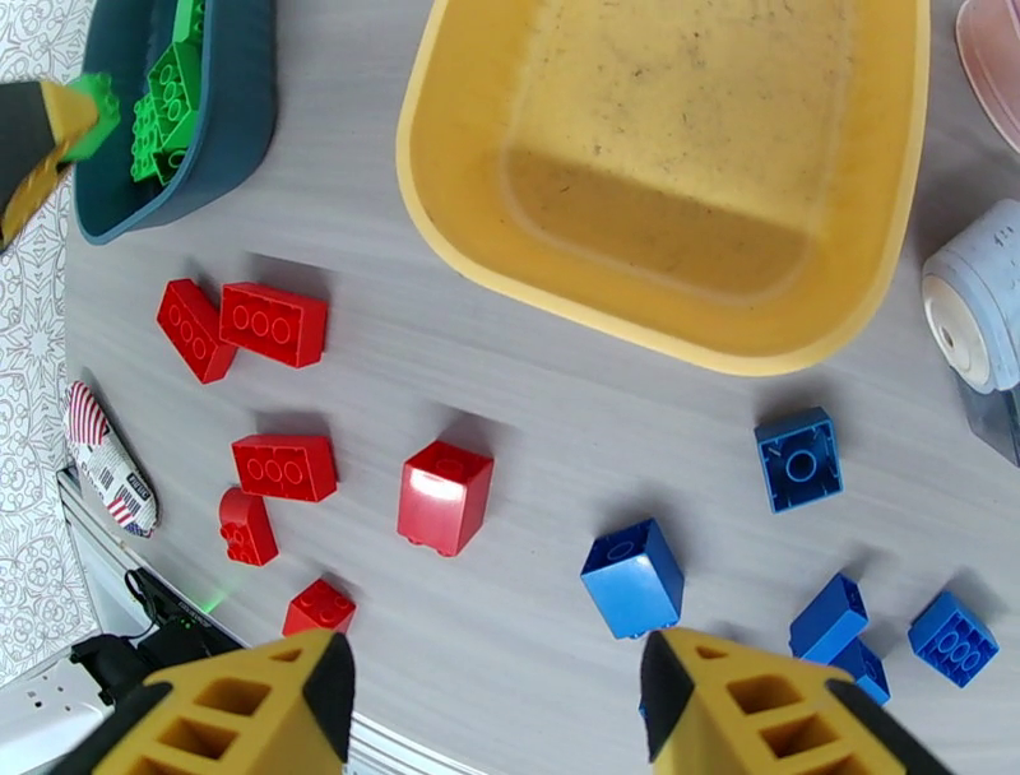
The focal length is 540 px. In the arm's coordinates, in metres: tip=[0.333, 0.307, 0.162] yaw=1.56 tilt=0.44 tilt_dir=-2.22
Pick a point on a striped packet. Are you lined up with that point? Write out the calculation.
Striped packet: pixel (107, 467)
Going straight down, the gripper lands at: (635, 437)
Error right in the image ≈ -0.413 m
Error up in the image ≈ -0.066 m
Image right, in the arm's axes = (cos(yaw), sin(yaw)) = (cos(1.56), sin(1.56)) = (0.011, 1.000)
Image up, in the arm's axes = (-sin(yaw), cos(yaw)) = (-1.000, 0.011)
Move = error right · image right + error up · image up = -0.413 · (0.011, 1.000) + (-0.066) · (-1.000, 0.011) = (0.061, -0.414) m
Target = tip + move = (0.333, 0.307) + (0.061, -0.414) = (0.394, -0.107) m
Length of the move = √(0.061² + (-0.414)²) = 0.418 m
Lined up (within 0.02 m)? 0.418 ≥ 0.02, so no
